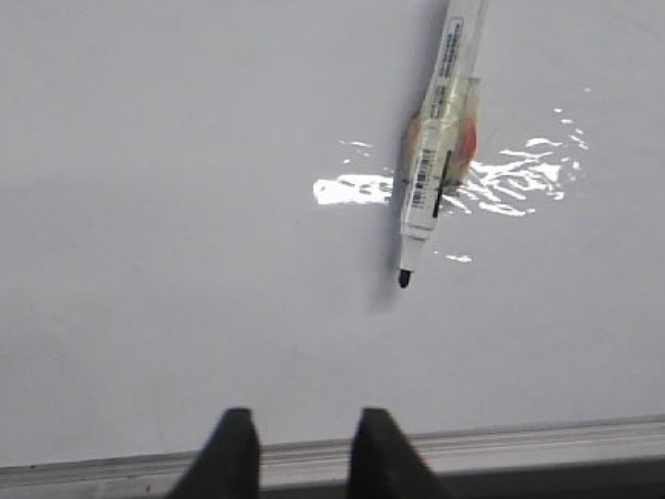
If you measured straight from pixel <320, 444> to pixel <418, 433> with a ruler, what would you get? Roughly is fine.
roughly 43 mm
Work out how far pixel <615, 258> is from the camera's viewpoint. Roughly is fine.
roughly 336 mm
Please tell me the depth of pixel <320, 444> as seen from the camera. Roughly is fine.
roughly 329 mm
